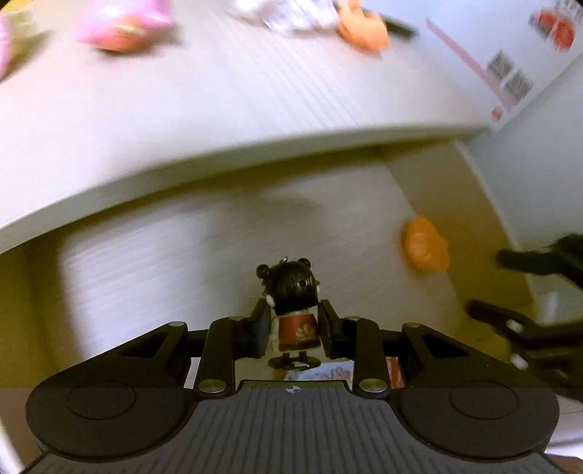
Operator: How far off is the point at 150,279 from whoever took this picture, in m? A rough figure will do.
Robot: 0.18 meters from the camera.
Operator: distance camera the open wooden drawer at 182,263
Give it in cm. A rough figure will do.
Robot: It's roughly 19 centimeters from the lens.
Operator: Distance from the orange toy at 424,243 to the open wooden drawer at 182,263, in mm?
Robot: About 220 millimeters.
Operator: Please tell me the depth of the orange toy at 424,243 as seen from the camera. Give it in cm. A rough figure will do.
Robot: About 24 centimeters.
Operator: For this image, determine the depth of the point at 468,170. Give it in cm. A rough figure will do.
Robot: The camera is 21 centimeters from the point at 468,170.
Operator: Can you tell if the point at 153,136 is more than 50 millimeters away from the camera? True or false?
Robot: true
